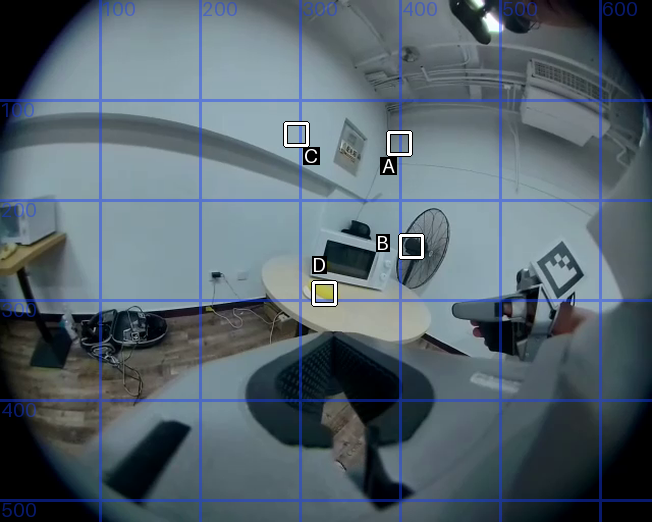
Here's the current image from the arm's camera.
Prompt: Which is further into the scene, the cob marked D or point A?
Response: point A

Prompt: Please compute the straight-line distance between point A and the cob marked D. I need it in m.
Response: 2.36

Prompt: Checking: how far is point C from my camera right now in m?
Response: 1.06

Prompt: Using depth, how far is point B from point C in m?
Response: 1.40

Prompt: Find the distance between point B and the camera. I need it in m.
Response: 1.31

